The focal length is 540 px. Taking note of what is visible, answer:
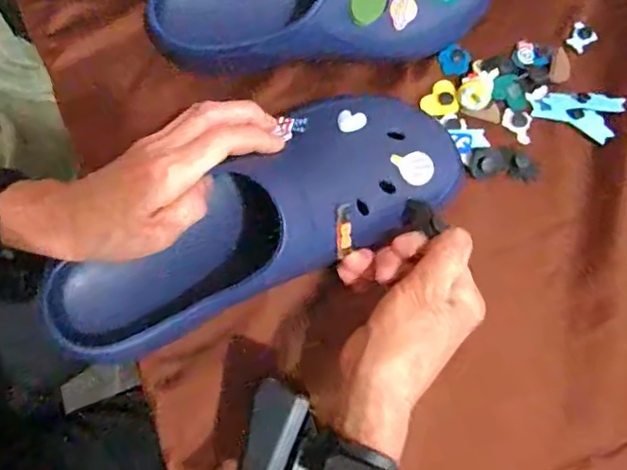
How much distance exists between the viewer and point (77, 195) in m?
0.318

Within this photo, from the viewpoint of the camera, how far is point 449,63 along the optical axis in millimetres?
440

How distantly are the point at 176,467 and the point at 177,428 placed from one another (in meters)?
0.024

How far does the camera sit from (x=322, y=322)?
38.2 cm

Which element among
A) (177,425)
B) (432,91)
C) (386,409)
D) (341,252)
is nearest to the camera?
(386,409)

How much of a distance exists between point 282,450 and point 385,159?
18.8 cm

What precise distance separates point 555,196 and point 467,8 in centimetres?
16.4

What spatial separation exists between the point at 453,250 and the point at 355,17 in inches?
6.92

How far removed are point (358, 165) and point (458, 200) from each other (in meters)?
0.123

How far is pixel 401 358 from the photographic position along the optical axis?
1.002 feet

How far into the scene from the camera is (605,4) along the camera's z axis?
481 mm

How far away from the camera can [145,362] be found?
380 mm

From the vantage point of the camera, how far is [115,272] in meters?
0.363

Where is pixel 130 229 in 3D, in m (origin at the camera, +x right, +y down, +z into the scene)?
(-0.109, -0.004, 0.316)

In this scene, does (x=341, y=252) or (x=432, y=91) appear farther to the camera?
(x=432, y=91)

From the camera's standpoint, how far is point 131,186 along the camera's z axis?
12.26 inches

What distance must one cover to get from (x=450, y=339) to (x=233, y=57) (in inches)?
9.56

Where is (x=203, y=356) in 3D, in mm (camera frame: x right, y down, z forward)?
(-78, 83, 383)

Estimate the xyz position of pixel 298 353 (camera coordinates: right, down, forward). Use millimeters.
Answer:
(-12, 79, 379)

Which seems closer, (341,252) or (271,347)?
(341,252)

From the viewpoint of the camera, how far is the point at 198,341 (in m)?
0.383

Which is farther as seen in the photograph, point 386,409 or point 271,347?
point 271,347

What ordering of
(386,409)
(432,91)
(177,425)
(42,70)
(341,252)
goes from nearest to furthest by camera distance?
(386,409) → (341,252) → (177,425) → (432,91) → (42,70)
